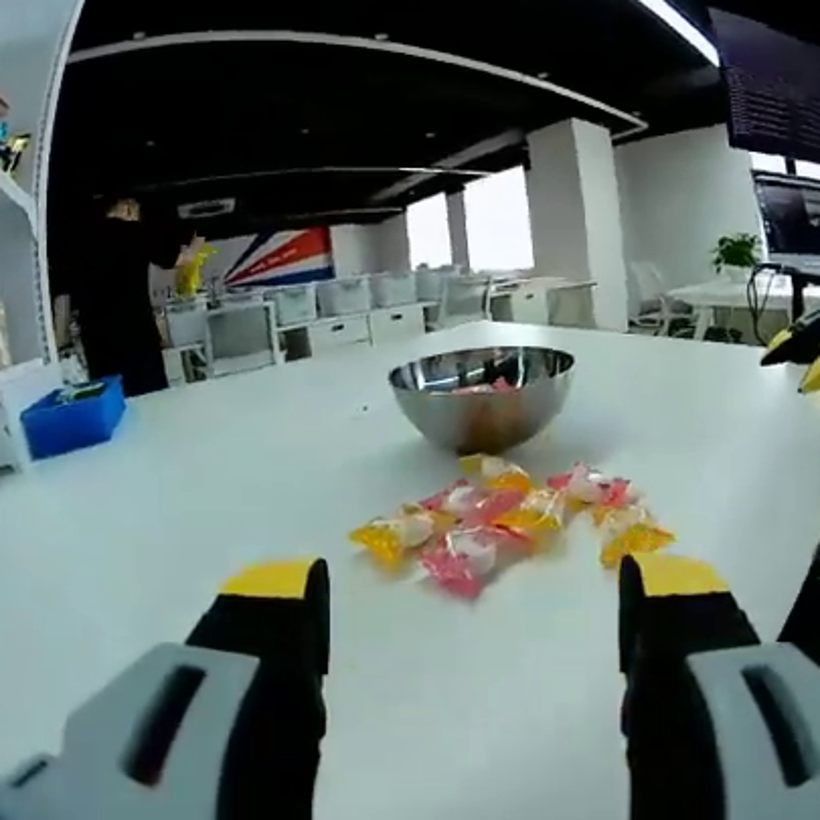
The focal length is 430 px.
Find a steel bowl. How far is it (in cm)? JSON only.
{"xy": [482, 395], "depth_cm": 36.4}
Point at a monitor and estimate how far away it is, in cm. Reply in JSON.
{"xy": [804, 213], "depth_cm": 79.9}
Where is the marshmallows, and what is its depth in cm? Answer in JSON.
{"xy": [507, 523], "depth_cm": 27.9}
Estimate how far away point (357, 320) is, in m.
2.570
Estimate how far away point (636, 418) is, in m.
0.494
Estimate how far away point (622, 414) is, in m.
0.516
